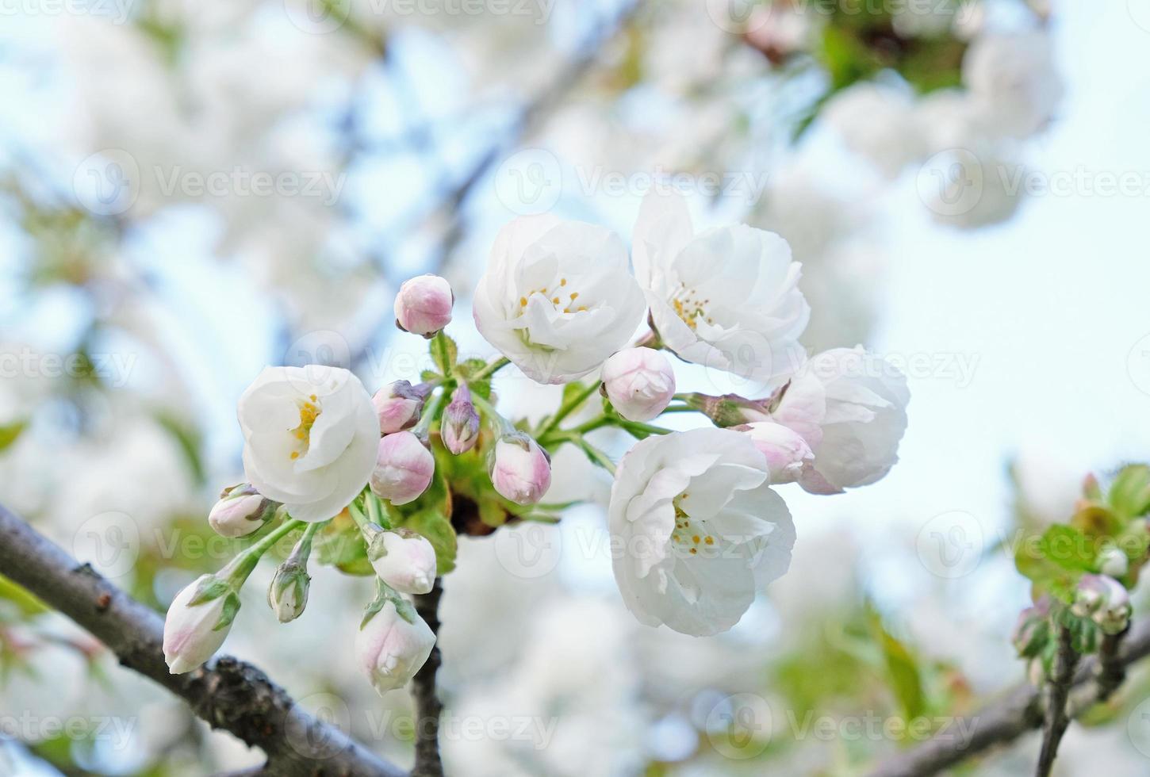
the pink flower bud at 198,623 max extent (metres) ... 0.02
the pink flower bud at 198,623 est. width (metres) ... 0.01
the blossom bunch on branch span (metres) ... 0.14
sensor-to-green stem at 255,554 distance (metres) ... 0.26
viewer distance to the blossom bunch on branch (metres) ... 0.26
the pink flower bud at 198,623 z-depth (metres) ... 0.26
depth of the unopened bud at 392,646 (metres) ... 0.25
